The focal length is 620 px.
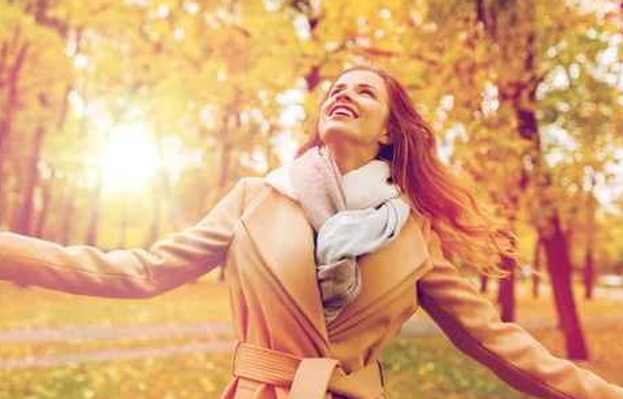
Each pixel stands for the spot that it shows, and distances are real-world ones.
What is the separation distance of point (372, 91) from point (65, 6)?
54.4 feet

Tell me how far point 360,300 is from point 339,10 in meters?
7.44

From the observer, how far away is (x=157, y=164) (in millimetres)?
23449

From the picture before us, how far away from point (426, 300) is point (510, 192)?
19.1ft

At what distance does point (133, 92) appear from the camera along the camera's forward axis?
17611 millimetres

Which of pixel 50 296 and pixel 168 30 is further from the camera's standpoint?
pixel 50 296

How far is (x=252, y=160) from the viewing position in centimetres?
1232

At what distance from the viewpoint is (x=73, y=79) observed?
57.3 feet

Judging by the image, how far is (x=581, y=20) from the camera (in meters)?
7.61

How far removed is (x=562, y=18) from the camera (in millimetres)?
7061

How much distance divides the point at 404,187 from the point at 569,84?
6.02m

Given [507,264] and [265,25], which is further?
[265,25]

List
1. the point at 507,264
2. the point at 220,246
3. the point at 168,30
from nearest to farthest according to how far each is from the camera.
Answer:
the point at 220,246, the point at 507,264, the point at 168,30

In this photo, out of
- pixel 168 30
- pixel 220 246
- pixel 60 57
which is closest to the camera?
pixel 220 246

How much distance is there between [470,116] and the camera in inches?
285

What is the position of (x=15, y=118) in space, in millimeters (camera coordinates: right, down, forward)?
(-8809, -2412, 18291)

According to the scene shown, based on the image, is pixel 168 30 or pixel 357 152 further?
pixel 168 30

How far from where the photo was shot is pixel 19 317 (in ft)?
45.4

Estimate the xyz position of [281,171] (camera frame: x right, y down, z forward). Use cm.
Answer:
(-11, -10, 221)

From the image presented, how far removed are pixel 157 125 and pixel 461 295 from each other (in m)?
13.4

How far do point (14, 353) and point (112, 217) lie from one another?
137ft

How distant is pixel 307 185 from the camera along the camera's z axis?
2.08m

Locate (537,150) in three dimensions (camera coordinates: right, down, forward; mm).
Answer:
(2831, -609, 7847)
